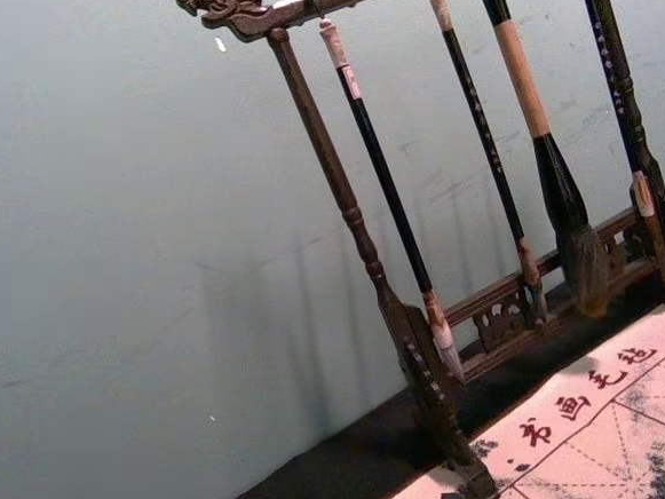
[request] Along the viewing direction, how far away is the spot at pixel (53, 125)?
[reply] about 32.3 centimetres
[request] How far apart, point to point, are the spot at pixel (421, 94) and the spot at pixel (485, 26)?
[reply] about 8.9 centimetres
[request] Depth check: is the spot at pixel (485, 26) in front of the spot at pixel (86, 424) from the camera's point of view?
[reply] no
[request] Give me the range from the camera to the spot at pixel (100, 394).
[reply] about 34.6 centimetres
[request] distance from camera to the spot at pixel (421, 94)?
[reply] about 39.4 centimetres
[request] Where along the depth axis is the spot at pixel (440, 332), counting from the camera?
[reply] about 27.5 centimetres
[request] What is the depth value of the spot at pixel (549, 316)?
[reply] about 30.1 centimetres
